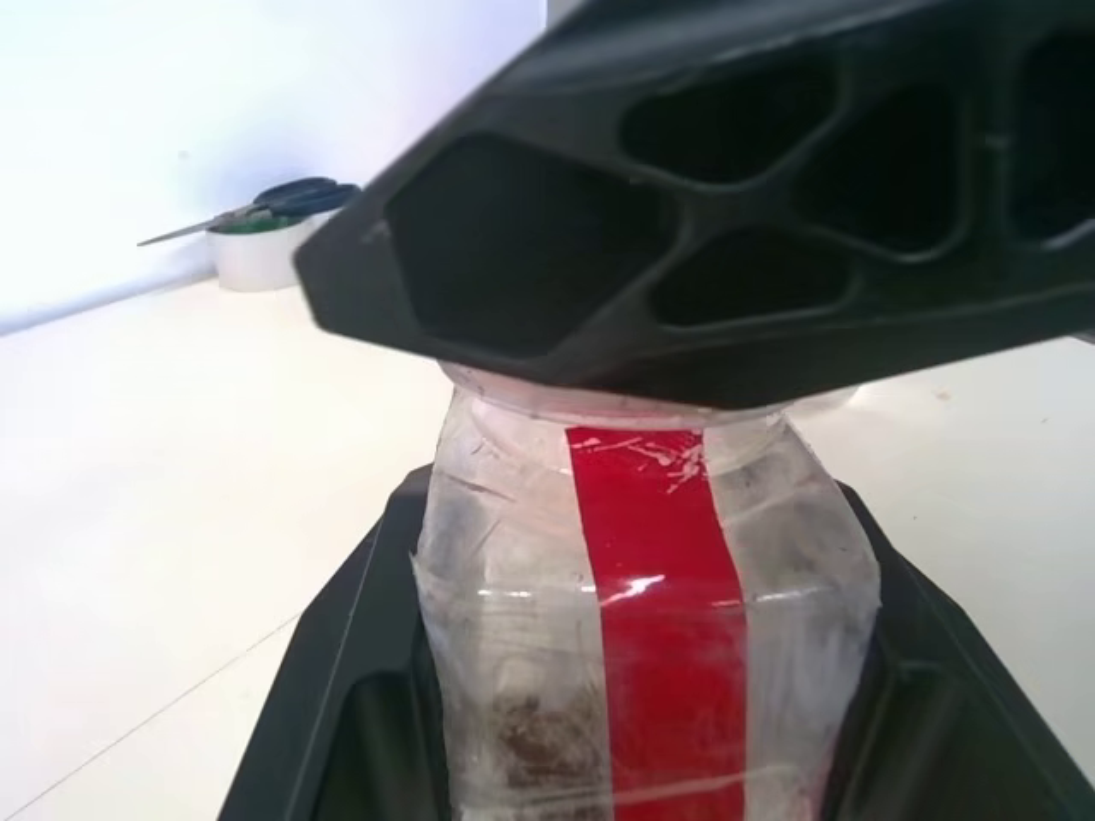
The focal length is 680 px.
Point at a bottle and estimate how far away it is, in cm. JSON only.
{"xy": [642, 650], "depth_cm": 5.8}
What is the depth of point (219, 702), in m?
0.216
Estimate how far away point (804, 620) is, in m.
0.058
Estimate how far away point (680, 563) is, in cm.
5.8
